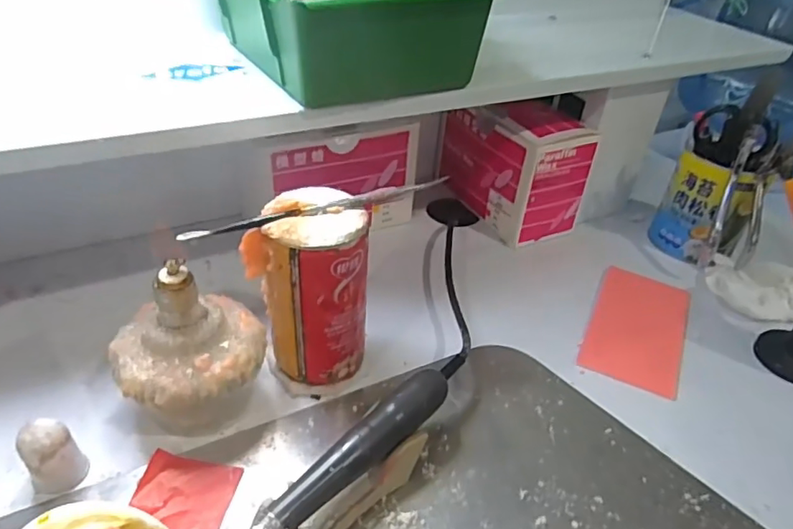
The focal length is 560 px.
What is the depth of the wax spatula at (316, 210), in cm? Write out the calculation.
Endpoints: (177, 241), (445, 182)
True size ≈ 16.5 cm
Size in the image = √((445 − 177)² + (241 − 182)²) = 274 px
Distance = focal length × true size ÷ size in the image = 560 × 16.5 ÷ 274 = 33.7 cm
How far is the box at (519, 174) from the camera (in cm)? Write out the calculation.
Endpoints: (439, 172), (591, 172)
True size ≈ 15.7 cm
Size in the image = 591 − 439 = 152 px
Distance = focal length × true size ÷ size in the image = 560 × 15.7 ÷ 152 = 57.8 cm
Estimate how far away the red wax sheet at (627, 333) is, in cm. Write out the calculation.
Endpoints: (657, 280), (624, 383)
True size ≈ 9.1 cm
Size in the image = √((657 − 624)² + (383 − 280)²) = 108 px
Distance = focal length × true size ÷ size in the image = 560 × 9.1 ÷ 108 = 47.2 cm
